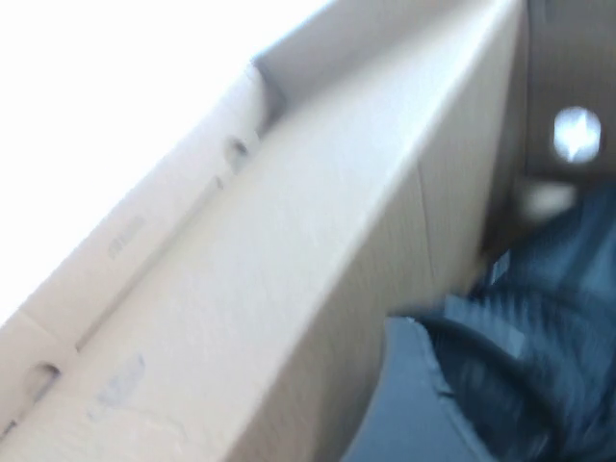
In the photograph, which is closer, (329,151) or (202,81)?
(329,151)

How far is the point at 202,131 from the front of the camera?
39.8 centimetres

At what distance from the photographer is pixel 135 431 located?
0.661 ft

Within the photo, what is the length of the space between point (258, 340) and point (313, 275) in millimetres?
28

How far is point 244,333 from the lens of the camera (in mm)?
199

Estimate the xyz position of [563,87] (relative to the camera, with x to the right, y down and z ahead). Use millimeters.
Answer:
(138, -84, 313)

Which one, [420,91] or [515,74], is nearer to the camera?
[420,91]

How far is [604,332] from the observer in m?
0.22

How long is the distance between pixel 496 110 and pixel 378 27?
0.10m

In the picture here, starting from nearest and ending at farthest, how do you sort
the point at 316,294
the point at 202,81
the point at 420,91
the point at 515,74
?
the point at 316,294
the point at 420,91
the point at 515,74
the point at 202,81

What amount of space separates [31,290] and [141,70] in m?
0.15

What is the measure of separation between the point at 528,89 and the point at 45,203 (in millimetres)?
277

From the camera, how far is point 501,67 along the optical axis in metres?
0.28

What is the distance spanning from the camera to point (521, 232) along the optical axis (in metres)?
0.34

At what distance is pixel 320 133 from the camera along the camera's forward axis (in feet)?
1.03

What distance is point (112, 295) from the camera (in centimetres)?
35.7

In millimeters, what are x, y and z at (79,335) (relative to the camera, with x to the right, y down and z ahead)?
(-132, 54, 345)

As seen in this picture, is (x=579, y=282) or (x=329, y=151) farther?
(x=329, y=151)

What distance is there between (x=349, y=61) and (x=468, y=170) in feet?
0.47

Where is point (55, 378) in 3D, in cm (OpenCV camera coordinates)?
(-13.8, 7.5, 32.6)

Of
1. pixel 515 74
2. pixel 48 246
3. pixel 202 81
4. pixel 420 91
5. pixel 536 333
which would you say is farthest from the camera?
pixel 202 81

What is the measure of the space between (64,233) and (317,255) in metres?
0.20

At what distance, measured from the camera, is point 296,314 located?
0.18 meters
